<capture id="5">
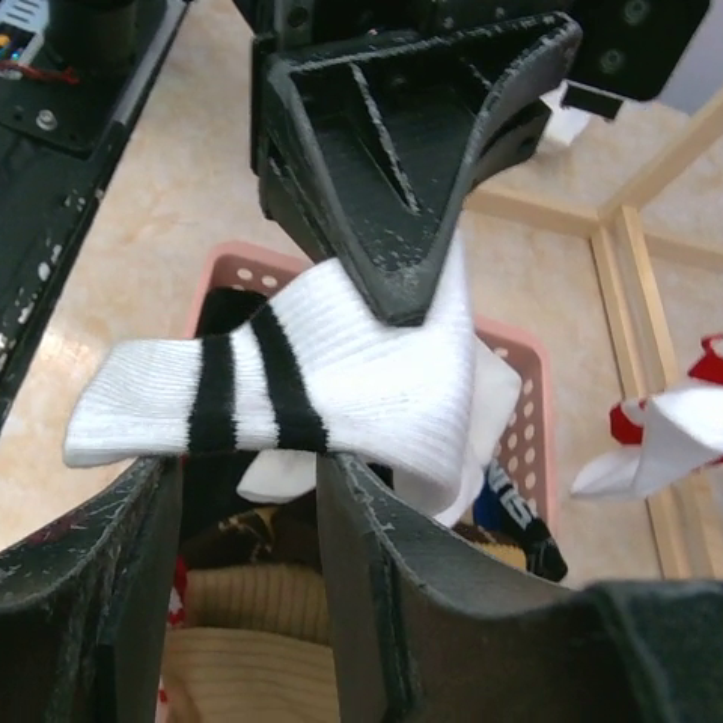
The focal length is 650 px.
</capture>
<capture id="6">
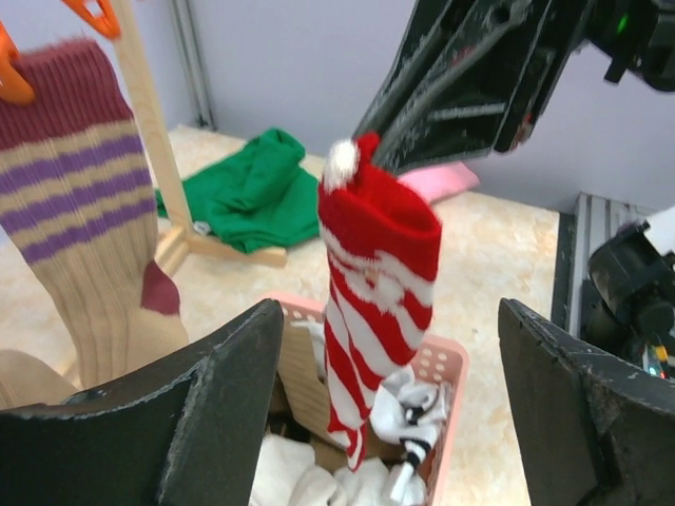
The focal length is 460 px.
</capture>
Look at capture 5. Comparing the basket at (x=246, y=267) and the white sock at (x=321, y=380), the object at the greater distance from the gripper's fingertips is the basket.
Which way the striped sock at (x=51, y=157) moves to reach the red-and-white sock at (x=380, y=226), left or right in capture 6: right.
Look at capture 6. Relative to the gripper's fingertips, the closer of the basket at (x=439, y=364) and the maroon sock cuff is the maroon sock cuff.
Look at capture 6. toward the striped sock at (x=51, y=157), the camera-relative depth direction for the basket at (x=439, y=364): closer
